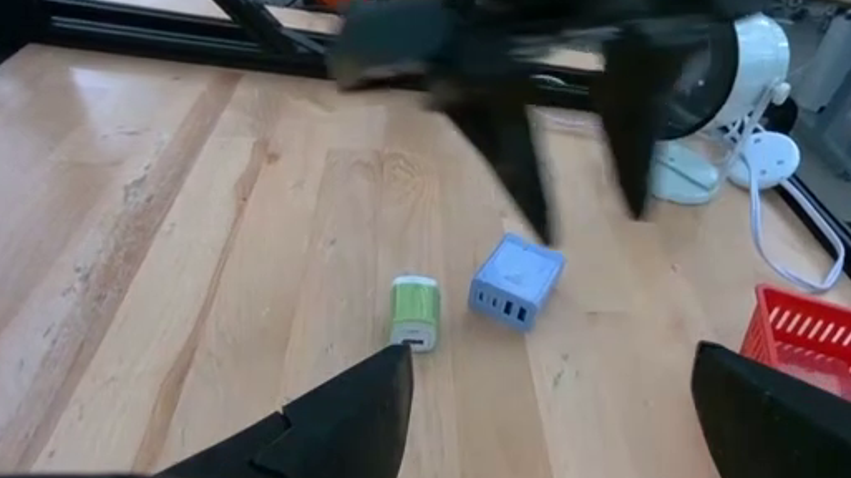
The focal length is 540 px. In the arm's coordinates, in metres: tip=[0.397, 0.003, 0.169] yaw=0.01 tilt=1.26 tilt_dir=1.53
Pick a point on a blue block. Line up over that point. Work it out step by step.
Blue block: at (516, 279)
Going straight down, the gripper lands: below the picture
Error right in the picture ≈ 0.021 m
Error up in the picture ≈ 0.181 m
Picture right, in the arm's axes = (cos(yaw), sin(yaw)) = (cos(0.01), sin(0.01)) = (1.000, 0.010)
Picture up, in the arm's axes = (-sin(yaw), cos(yaw)) = (-0.010, 1.000)
Move = error right × picture right + error up × picture up = 0.021 × (1.000, 0.010) + 0.181 × (-0.010, 1.000) = (0.019, 0.181) m
New position = tip + move = (0.397, 0.003) + (0.019, 0.181) = (0.416, 0.184) m
Distance to move = √(0.019² + 0.181²) = 0.182 m
Lined up already (within 0.02 m)? 0.182 ≥ 0.02, so no
